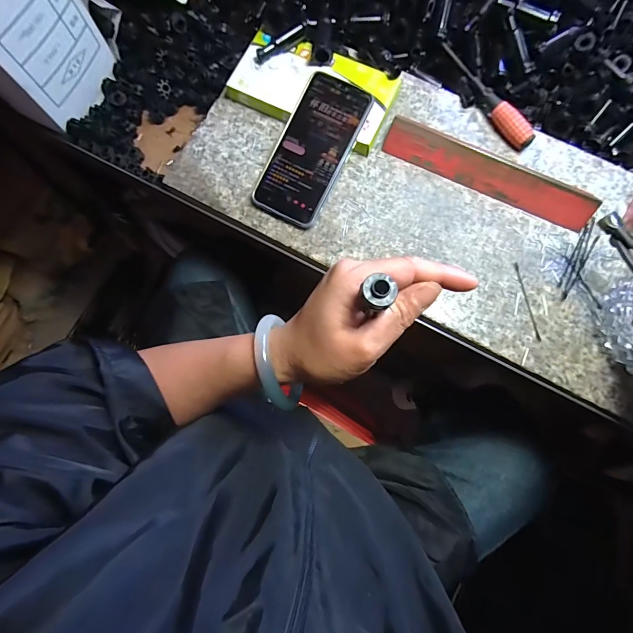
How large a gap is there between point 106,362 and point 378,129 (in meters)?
0.35

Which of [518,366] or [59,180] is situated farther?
[59,180]

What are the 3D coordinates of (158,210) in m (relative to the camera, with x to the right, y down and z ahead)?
(-0.311, -0.209, 0.704)

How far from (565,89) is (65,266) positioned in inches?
51.25

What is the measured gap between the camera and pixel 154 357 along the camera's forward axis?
290mm

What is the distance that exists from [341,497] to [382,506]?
0.06 m

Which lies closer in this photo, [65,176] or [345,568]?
[345,568]

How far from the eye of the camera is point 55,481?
19.0 cm

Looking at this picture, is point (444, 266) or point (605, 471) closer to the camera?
point (444, 266)

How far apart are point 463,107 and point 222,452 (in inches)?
17.81

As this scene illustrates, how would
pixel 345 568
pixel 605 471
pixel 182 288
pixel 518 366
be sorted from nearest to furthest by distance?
pixel 345 568
pixel 518 366
pixel 182 288
pixel 605 471

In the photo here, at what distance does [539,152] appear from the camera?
40.9 centimetres

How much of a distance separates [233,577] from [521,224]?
41.6 cm

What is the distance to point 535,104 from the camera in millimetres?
421

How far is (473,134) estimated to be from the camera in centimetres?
41.4

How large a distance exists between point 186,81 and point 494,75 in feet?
1.17

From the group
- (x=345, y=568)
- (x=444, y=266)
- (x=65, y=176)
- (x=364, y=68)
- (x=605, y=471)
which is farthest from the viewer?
(x=605, y=471)

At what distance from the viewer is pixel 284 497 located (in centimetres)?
27.9

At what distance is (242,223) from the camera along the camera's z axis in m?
0.39

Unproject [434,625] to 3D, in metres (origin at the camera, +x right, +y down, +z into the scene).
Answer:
(0.088, 0.230, 0.267)

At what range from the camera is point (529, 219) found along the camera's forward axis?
39.2 cm

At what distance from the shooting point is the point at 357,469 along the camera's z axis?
435mm

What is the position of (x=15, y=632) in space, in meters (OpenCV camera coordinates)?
(-0.114, 0.120, 0.136)
